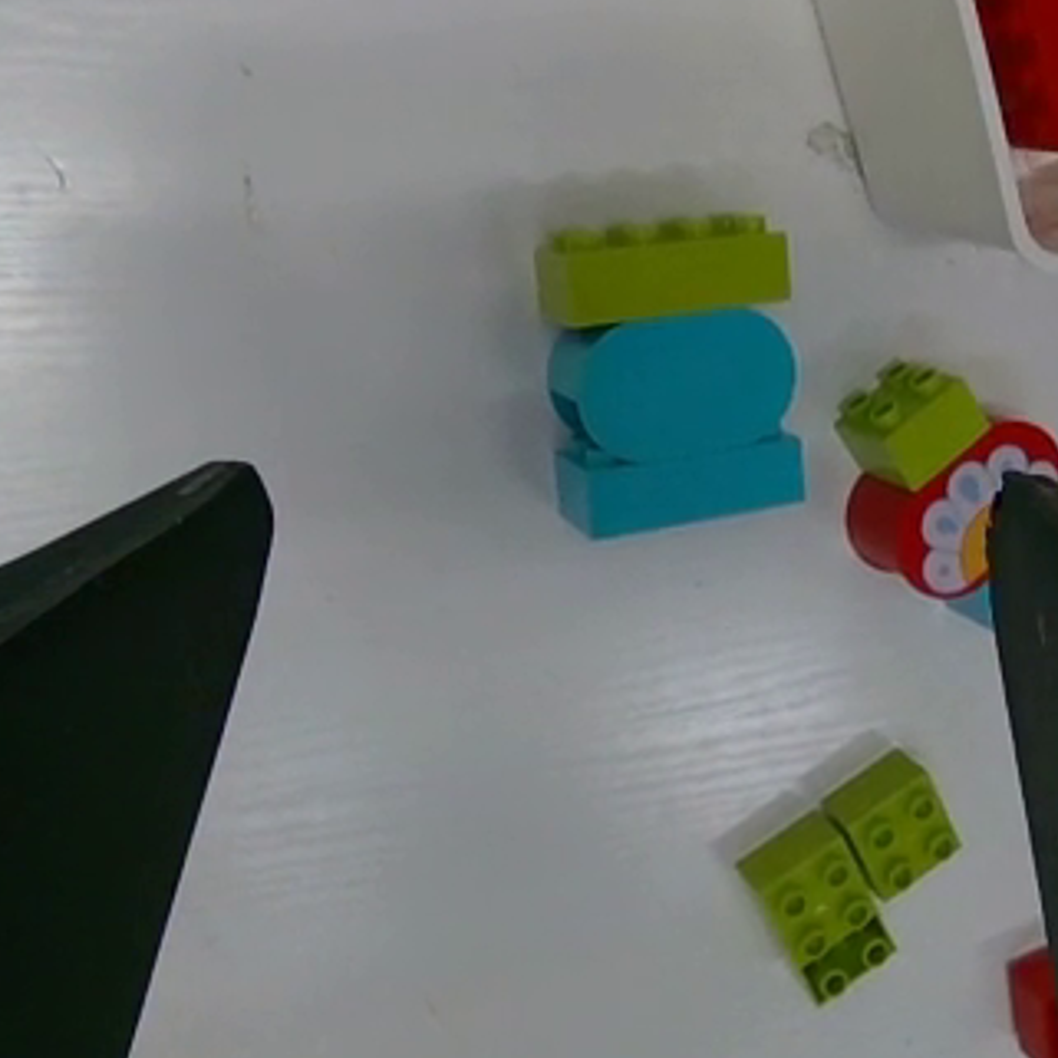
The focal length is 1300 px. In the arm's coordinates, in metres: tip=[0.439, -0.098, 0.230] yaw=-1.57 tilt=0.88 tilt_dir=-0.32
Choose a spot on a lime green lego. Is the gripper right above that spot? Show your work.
Lime green lego: at (617, 275)
Spot straight below the gripper: (359, 370)
Offset right in the image ~ 0.063 m
Offset up in the image ~ 0.026 m
Image right, in the arm's axes = (cos(yaw), sin(yaw)) = (cos(-1.57), sin(-1.57)) = (0.001, -1.000)
Image up, in the arm's axes = (-sin(yaw), cos(yaw)) = (1.000, 0.001)
Move = offset right * image right + offset up * image up = 0.063 * (0.001, -1.000) + 0.026 * (1.000, 0.001) = (0.026, -0.063) m
Goal = tip + move = (0.439, -0.098) + (0.026, -0.063) = (0.465, -0.161) m
Distance to move = sqrt(0.026**2 + (-0.063)**2) = 0.068 m
Lined up (within 0.02 m)? 0.068 >= 0.02, so no
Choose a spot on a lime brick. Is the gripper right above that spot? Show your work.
Lime brick: at (802, 871)
Spot straight below the gripper: (359, 370)
Offset right in the image ~ 0.129 m
Offset up in the image ~ -0.154 m
Image right, in the arm's axes = (cos(yaw), sin(yaw)) = (cos(-1.57), sin(-1.57)) = (0.001, -1.000)
Image up, in the arm's axes = (-sin(yaw), cos(yaw)) = (1.000, 0.001)
Move = offset right * image right + offset up * image up = 0.129 * (0.001, -1.000) + (-0.154) * (1.000, 0.001) = (-0.154, -0.129) m
Goal = tip + move = (0.439, -0.098) + (-0.154, -0.129) = (0.285, -0.227) m
Distance to move = sqrt((-0.154)**2 + (-0.129)**2) = 0.201 m
Lined up (within 0.02 m)? 0.201 >= 0.02, so no
